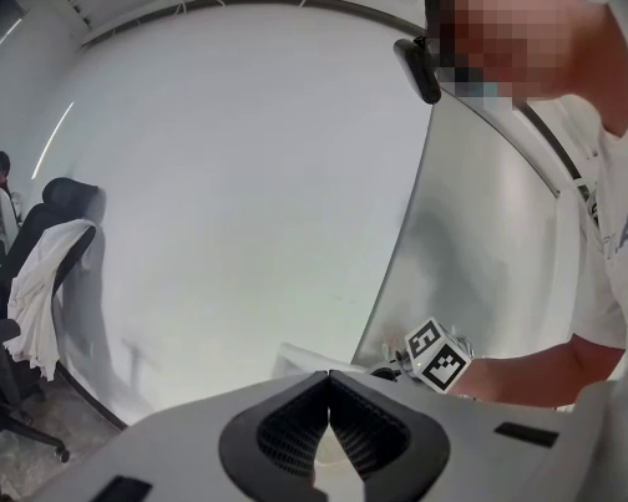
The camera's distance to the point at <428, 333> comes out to 23.7 centimetres.
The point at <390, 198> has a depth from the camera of 60.0 centimetres.
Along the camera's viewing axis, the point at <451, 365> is 18.5 centimetres out.
